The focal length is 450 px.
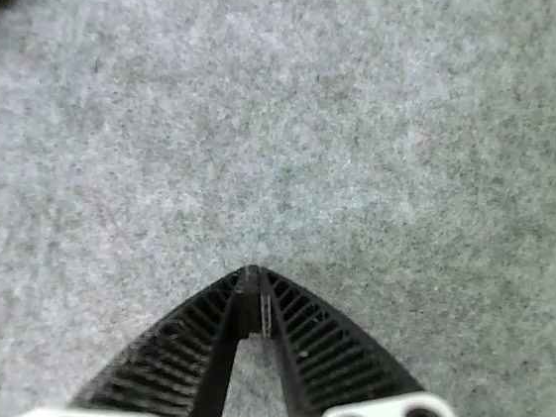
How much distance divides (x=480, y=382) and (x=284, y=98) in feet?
0.168

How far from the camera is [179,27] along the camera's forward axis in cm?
7.2

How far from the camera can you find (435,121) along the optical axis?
0.067 meters

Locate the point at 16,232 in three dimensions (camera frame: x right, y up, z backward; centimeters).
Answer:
(-4.4, -0.4, -7.6)

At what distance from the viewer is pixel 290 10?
70 millimetres

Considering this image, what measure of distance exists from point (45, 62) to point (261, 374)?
0.203ft

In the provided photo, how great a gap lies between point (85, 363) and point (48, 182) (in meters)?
0.030

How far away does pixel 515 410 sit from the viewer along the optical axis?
6.7 cm

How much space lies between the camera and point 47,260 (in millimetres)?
75

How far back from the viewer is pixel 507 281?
2.63 inches

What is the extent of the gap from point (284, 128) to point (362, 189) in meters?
0.015

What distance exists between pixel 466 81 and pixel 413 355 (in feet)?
0.134

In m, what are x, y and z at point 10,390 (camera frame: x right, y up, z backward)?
(-0.045, -0.031, -0.077)

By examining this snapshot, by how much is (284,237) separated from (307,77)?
2.5 cm

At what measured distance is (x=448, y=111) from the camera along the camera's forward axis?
0.220ft

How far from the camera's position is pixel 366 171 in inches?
2.68

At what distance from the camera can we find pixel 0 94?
7.6cm

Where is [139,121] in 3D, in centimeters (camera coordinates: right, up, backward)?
(-2.2, 1.4, -7.3)
